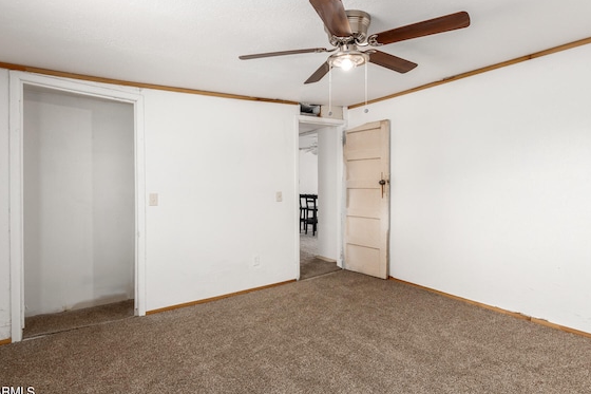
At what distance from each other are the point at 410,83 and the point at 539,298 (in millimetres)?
2363

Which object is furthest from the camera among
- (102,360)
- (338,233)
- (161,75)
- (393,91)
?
(338,233)

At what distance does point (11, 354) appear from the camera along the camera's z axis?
2.54m

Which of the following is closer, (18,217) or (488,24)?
(488,24)

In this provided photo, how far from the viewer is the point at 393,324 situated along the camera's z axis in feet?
9.57

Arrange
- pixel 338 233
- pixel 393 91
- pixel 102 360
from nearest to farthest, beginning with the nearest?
pixel 102 360
pixel 393 91
pixel 338 233

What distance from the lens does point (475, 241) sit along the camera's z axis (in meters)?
3.28

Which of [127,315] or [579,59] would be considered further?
[127,315]

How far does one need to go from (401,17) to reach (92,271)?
12.4 feet

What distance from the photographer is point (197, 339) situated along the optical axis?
8.99 ft

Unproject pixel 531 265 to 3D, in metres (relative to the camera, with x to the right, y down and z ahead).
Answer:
(2.04, 0.59, 2.89)

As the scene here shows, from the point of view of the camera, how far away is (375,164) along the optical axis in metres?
4.21

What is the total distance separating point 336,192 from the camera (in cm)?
487

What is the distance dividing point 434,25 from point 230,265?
304 centimetres

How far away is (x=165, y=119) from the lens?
11.1ft

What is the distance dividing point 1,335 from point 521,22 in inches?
175

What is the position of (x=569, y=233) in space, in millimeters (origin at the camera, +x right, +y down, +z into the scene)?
(2178, 292, 2650)

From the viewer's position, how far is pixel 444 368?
7.35 ft

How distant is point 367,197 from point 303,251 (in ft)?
6.29

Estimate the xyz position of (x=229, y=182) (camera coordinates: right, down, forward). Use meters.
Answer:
(-0.74, -0.17, 3.76)

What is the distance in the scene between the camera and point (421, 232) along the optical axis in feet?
12.5

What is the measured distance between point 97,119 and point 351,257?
3.47 meters

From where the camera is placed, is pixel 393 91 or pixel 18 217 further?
pixel 393 91
